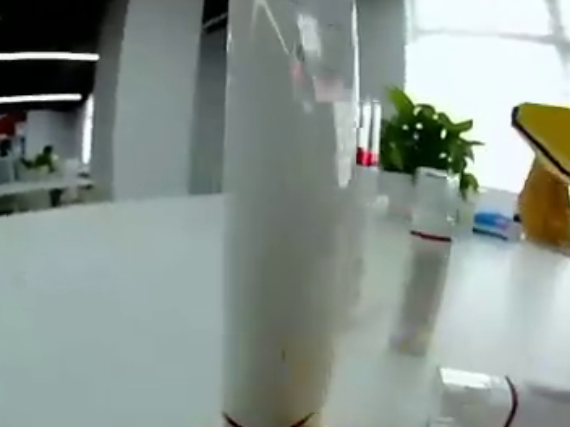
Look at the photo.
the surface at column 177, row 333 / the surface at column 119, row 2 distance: 10 feet
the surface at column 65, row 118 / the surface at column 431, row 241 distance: 18 feet
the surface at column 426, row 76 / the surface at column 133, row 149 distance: 7 feet
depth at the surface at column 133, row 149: 8 feet
